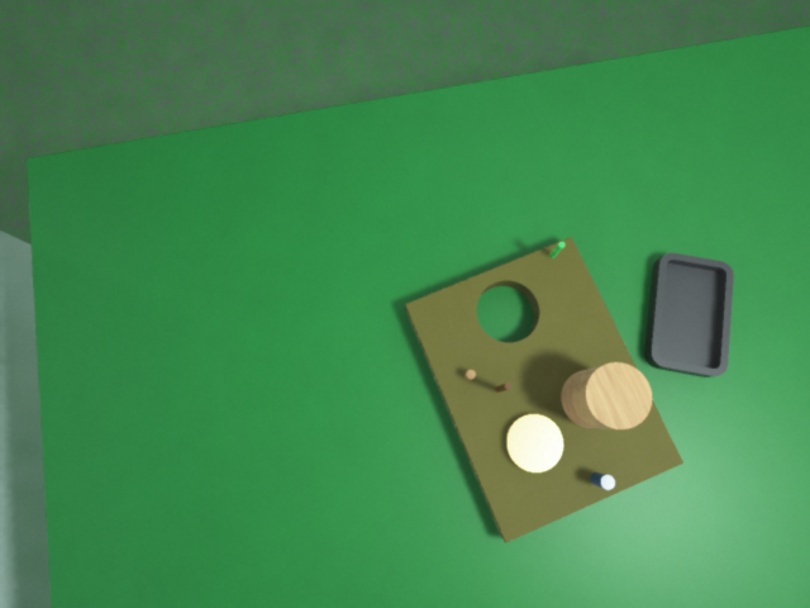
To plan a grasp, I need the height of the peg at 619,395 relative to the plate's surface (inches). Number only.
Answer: 2.3
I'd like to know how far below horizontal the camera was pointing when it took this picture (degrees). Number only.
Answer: 78
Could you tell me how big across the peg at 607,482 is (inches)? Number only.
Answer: 0.4
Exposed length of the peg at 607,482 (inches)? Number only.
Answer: 0.9
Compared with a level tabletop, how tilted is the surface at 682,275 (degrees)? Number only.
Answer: 0
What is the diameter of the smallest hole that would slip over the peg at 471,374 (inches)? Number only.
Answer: 0.3
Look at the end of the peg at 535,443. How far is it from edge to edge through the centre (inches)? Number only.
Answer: 1.6
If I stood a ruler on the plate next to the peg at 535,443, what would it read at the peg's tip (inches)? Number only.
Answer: 0.3
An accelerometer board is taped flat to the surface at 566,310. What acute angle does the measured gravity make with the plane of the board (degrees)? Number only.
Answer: 90
